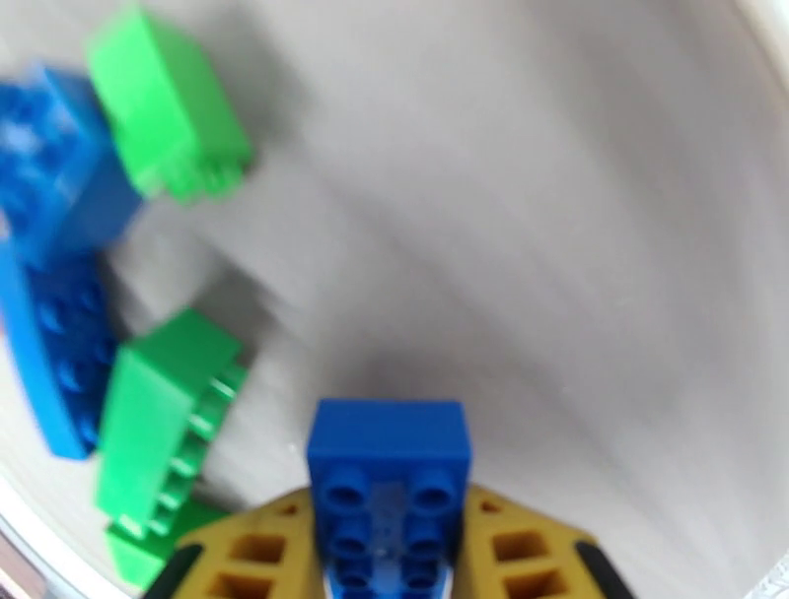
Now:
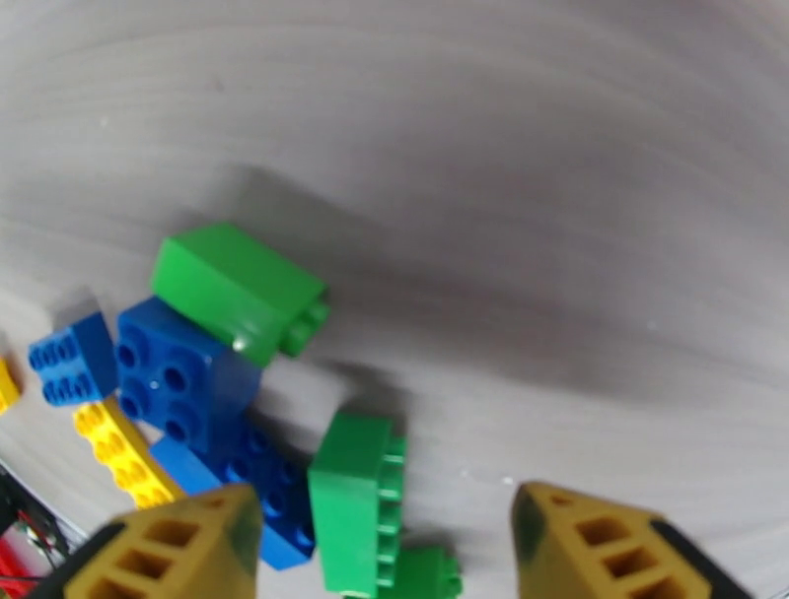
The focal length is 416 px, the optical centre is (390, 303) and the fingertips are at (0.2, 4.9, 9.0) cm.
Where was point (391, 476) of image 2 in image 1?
[212, 405]
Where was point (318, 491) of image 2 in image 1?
[123, 378]
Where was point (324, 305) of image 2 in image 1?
[239, 173]
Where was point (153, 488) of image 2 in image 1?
out of view
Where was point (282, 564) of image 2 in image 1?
[56, 448]
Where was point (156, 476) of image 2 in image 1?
out of view
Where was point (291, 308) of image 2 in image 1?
[206, 140]
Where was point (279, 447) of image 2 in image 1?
[111, 316]
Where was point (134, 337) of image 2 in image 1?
[41, 98]
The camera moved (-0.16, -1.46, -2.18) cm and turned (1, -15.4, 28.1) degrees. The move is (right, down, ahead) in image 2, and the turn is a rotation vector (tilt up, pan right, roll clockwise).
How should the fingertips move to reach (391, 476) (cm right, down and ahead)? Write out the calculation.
Match in image 1: (212, 405)
Lens distortion: small
With the camera's turn undone = (212, 405) rotated by (-1, 15.4, -28.1) degrees = (394, 449)
Shift in y = 449 - 476 = -27 px
Pixels from centre = 449 - 303 = 146 px
Depth = (focal length × move down - pixels from centre × move ahead) / shift = (416 × (-1.46) - 146 × (-2.18)) / (-27) = (-607.36 - (-318.28)) / (-27) = -289.08 / (-27) = 10.7 cm
Right of the camera ≈ 0.0 cm
Down from the camera ≈ 4.8 cm
From the fingertips = (right, down, depth) - fingertips = (0.0, 4.8, 10.7) - (0.2, 4.9, 9.0) = (-0.2, -0.1, 1.7) cm
Between the fingers? no
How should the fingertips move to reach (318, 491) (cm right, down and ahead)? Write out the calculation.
Match in image 1: (123, 378)
Lens distortion: too large to triangulate
Estimated depth ≈ 10.4 cm
Right of the camera ≈ -2.0 cm
Down from the camera ≈ 5.2 cm
From the fingertips = (right, down, depth) - fingertips = (-2.0, 5.2, 10.4) - (0.2, 4.9, 9.0) = (-2.2, 0.3, 1.4) cm
Between the fingers? maybe
